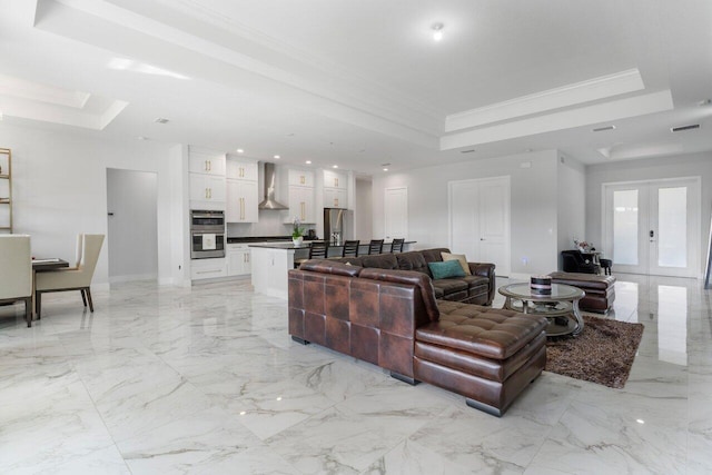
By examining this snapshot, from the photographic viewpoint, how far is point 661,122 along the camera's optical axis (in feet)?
17.7

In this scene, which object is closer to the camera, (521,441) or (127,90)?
(521,441)

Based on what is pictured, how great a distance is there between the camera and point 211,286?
23.1ft

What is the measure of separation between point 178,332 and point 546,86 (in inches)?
229

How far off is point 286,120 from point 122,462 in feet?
14.5

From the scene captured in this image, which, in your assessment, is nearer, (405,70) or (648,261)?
(405,70)

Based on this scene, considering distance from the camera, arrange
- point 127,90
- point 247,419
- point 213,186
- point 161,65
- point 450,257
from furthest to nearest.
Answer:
1. point 213,186
2. point 450,257
3. point 127,90
4. point 161,65
5. point 247,419

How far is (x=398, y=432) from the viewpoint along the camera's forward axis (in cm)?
200

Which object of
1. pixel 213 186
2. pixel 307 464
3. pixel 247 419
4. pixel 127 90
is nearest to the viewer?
pixel 307 464

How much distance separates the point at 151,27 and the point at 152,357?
2.98m

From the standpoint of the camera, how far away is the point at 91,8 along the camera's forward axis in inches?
117

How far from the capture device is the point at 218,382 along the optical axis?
2664 millimetres

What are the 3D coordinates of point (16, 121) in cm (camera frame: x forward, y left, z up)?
(561, 531, 181)

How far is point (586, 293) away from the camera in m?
4.62

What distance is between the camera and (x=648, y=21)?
3078 millimetres

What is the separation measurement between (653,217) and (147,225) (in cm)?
1148

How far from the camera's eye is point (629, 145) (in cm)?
774

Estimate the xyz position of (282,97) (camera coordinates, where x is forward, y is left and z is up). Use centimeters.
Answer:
(437, 90, 170)

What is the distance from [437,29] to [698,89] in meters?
3.25

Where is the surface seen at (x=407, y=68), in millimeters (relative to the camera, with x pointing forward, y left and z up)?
(4547, -655, 2141)

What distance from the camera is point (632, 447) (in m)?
1.85

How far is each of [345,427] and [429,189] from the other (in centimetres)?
775

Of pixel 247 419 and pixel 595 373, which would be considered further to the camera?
pixel 595 373
